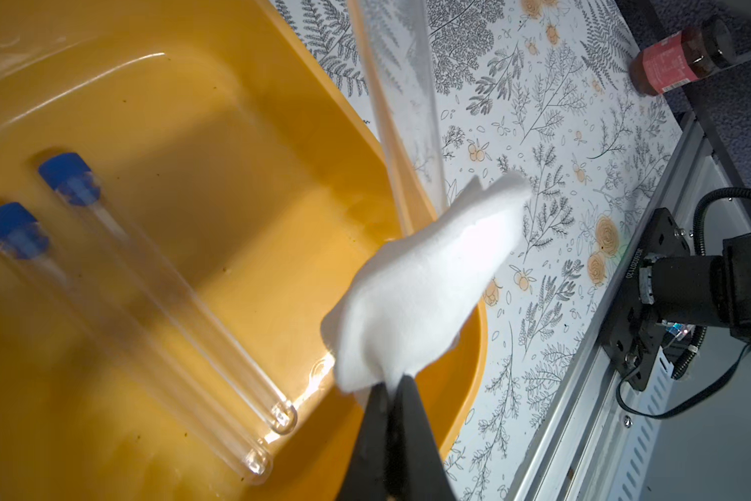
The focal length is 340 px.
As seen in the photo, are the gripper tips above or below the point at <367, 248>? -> The gripper tips appear below the point at <367, 248> in the photo.
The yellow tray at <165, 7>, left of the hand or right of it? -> The yellow tray at <165, 7>? left.
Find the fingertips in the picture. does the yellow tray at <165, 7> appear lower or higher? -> The yellow tray at <165, 7> is higher in the picture.
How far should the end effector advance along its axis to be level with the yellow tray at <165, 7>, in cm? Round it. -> 11 cm or so.
